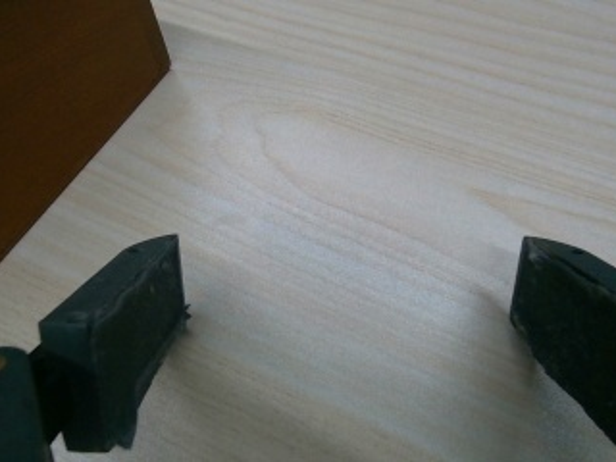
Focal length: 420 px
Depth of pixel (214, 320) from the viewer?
Relative to the camera, pixel (214, 320) sits at a depth of 10.2 centimetres.
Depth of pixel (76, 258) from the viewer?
Relative to the camera, pixel (76, 258) sits at a depth of 11.1 centimetres.
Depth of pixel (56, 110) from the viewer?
Relative to the camera, pixel (56, 110) sits at a depth of 11.0 centimetres.
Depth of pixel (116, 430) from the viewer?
Relative to the camera, pixel (116, 430) sits at a depth of 6.3 centimetres.
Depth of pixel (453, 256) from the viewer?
Relative to the camera, pixel (453, 256) sits at a depth of 10.9 centimetres.
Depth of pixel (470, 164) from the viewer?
Relative to the camera, pixel (470, 164) sits at a depth of 12.3 centimetres.
